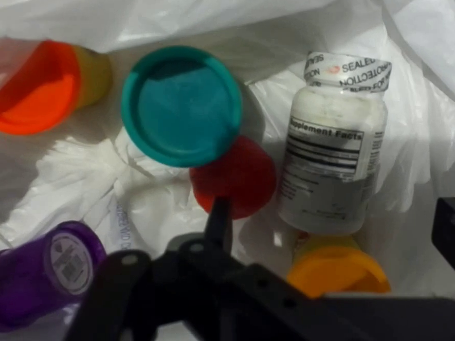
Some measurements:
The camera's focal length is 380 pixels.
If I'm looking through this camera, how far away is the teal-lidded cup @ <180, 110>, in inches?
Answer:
6.4 inches or so.
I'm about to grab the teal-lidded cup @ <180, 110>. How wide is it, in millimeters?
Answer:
It's about 50 millimeters across.
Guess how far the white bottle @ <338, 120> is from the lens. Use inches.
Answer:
Approximately 6.5 inches.
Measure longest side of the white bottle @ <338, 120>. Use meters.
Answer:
around 0.082 meters
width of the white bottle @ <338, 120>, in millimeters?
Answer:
I'd estimate 43 millimeters.
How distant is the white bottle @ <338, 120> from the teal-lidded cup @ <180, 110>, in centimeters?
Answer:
Looks like 6.8 centimeters.
